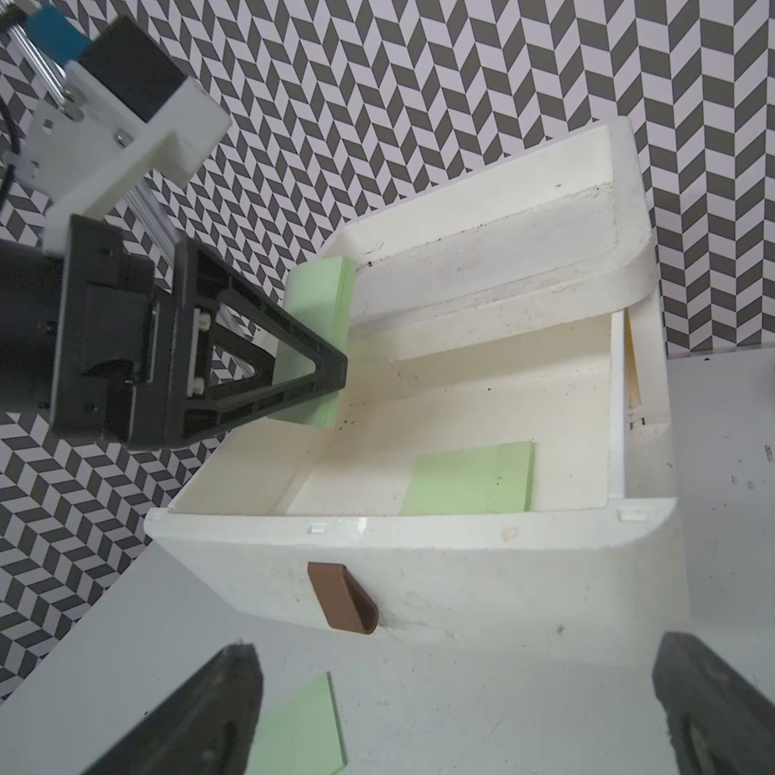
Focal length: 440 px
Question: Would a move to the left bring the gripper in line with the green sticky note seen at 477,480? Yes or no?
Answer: no

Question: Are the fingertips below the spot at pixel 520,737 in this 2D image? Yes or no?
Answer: No.

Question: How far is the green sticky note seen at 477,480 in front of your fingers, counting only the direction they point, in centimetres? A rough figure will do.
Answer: 15 cm more.

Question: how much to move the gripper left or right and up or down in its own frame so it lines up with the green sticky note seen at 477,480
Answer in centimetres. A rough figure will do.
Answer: Shift 3 cm to the right and 6 cm down.

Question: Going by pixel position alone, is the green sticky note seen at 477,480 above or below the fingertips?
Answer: In the 2D image, the green sticky note seen at 477,480 is above the fingertips.

